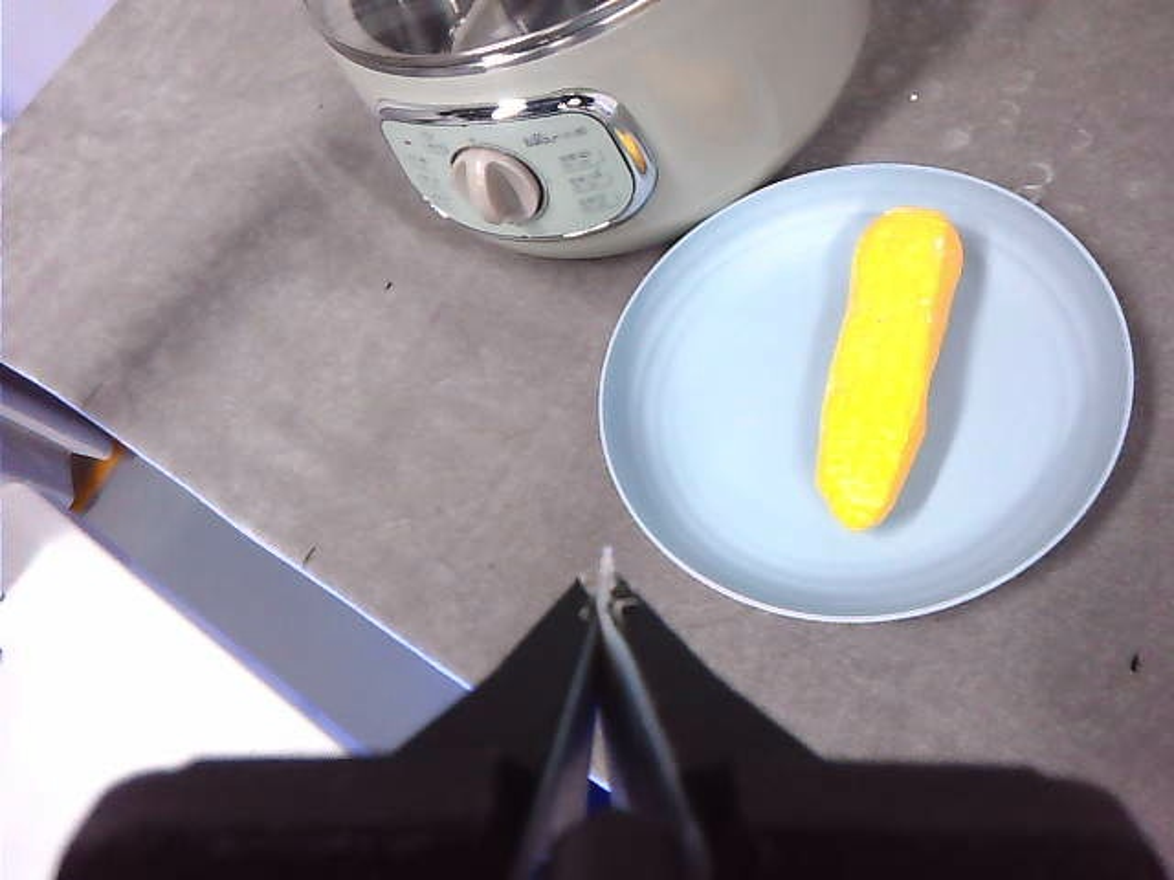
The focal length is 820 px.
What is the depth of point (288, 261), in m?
0.507
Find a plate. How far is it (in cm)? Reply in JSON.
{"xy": [696, 402], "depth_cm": 36.6}
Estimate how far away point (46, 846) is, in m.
0.383
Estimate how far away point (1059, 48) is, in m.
0.385
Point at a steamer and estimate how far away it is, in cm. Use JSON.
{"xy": [734, 90], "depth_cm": 33.2}
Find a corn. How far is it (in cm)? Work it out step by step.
Position in the image: (890, 365)
Endpoints: (847, 527), (920, 209)
Span in the image = sqrt((920 - 847)^2 + (527 - 209)^2) = 326 px
Physical span: about 13.0 cm
Distance = focal length * physical span / span in the image = 820 * 13.0 / 326 = 32.7 cm
